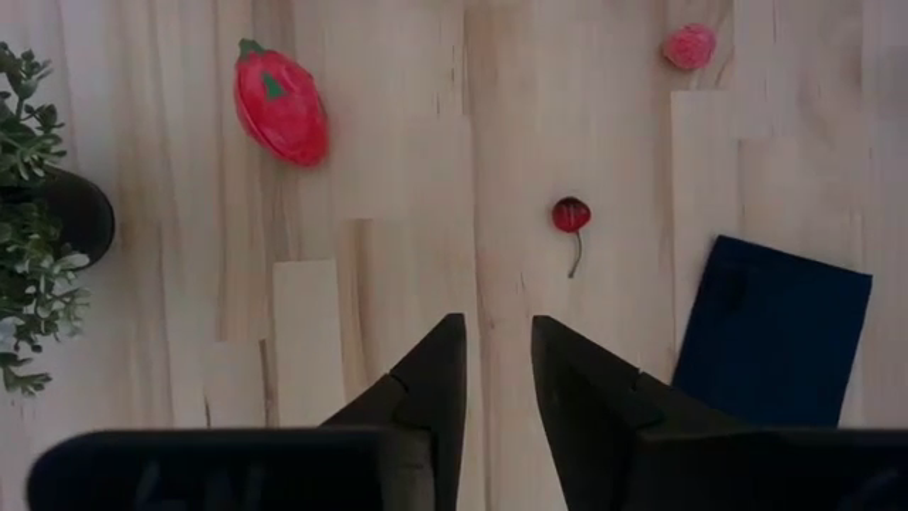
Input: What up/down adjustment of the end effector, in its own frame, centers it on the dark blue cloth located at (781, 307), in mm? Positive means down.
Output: 81
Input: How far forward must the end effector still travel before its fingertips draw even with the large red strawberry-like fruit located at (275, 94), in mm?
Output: 174
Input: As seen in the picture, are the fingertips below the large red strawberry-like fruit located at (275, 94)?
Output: Yes.
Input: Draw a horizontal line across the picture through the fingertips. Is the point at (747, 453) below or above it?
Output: Below.
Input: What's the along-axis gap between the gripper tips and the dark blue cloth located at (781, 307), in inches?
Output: 7.3
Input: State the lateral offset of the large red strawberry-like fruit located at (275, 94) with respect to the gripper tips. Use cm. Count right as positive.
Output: -11.2
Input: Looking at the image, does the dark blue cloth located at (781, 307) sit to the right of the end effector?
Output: Yes.
